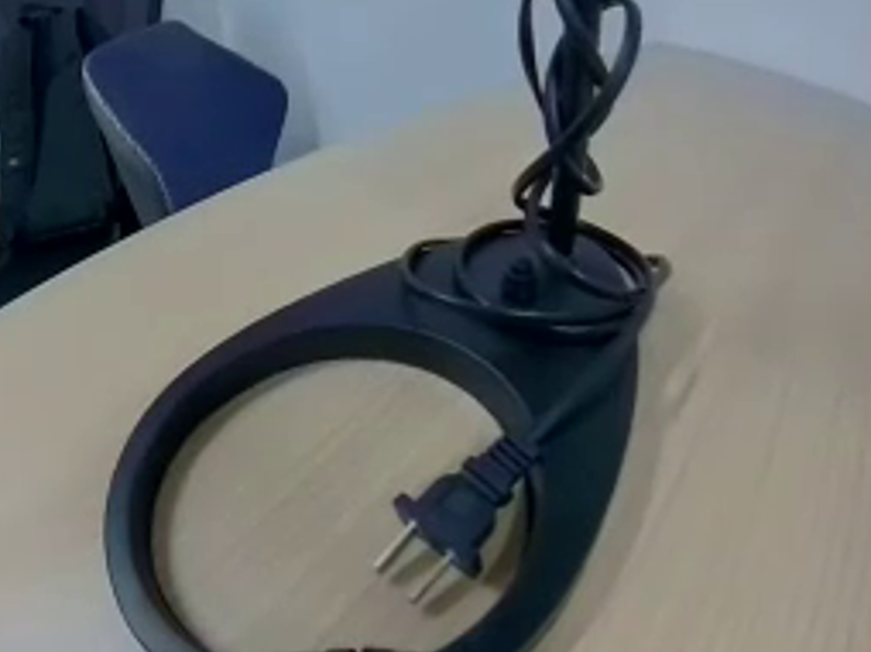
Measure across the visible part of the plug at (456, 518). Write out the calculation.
Actual span ≈ 2.4 cm
Edge pixels: (409, 495), (489, 534)
Apparent span = √((489 - 409)² + (534 - 495)²) = 89 px
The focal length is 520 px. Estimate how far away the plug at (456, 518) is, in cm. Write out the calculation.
Distance = focal length · actual span / apparent span = 520 · 2.4 / 89 = 14.0 cm
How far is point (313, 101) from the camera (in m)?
1.30
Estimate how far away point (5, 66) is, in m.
0.87
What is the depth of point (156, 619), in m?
0.13
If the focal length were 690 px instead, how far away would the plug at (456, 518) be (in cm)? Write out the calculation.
Distance = focal length · actual span / apparent span = 690 · 2.4 / 89 = 18.6 cm
